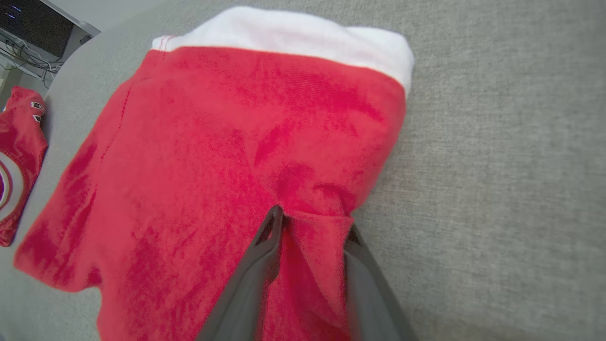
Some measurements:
Prompt: depth from camera for the surface at (190, 21)
I need it in m.
Response: approximately 0.220 m

Prompt: depth from camera for the surface at (462, 72)
I need it in m.
Response: approximately 0.102 m

Prompt: depth from camera for the surface at (435, 328)
I need it in m.
Response: approximately 0.081 m

Prompt: depth from camera for the surface at (485, 65)
I need it in m.
Response: approximately 0.099 m

Prompt: depth from camera for the surface at (470, 269)
I need it in m.
Response: approximately 0.082 m

